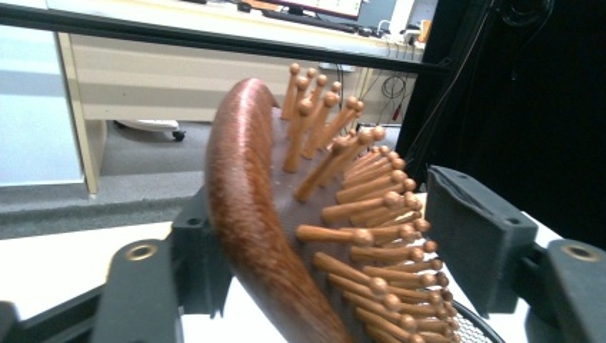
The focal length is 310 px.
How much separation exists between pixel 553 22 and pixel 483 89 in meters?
0.298

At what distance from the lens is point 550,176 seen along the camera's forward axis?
114.4 cm

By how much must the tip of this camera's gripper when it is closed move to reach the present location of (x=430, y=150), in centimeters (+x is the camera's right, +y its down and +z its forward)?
(55.0, -10.0, 124.9)

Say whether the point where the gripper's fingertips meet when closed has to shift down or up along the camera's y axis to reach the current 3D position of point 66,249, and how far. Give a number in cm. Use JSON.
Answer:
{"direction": "down", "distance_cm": 6.6}

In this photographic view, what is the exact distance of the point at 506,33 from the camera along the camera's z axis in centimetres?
118.2

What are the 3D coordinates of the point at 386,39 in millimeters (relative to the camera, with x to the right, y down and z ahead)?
(395, -632, 1473)

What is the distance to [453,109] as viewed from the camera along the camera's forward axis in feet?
4.216

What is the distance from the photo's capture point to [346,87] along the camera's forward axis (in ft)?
4.777

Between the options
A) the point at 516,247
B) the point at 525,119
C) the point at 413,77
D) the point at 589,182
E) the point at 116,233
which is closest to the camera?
the point at 516,247

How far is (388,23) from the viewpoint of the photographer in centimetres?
163.8

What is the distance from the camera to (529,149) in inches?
47.35

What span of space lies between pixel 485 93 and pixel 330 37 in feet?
2.226

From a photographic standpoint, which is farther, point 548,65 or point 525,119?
point 525,119

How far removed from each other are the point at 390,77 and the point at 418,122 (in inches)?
12.22

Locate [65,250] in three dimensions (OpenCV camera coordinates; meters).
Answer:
(-0.224, 0.074, 0.289)

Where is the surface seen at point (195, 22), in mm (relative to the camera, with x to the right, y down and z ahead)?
(-364, -502, 1035)

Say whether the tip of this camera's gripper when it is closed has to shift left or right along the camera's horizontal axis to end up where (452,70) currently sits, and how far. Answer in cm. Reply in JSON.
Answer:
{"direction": "right", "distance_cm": 58.2}

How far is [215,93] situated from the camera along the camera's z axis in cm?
125.2

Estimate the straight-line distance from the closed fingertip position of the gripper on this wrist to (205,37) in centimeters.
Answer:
85.4

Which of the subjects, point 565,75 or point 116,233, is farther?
point 565,75

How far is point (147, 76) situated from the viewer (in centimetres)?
112.0

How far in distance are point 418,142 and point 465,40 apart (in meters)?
0.434

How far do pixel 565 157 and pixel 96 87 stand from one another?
66.11 inches

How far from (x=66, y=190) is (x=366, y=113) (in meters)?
1.357

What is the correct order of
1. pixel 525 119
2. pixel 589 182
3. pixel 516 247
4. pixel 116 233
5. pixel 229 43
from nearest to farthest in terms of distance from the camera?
pixel 516 247 → pixel 116 233 → pixel 229 43 → pixel 589 182 → pixel 525 119

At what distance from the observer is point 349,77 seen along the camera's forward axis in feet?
4.702

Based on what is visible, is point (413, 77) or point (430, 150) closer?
point (430, 150)
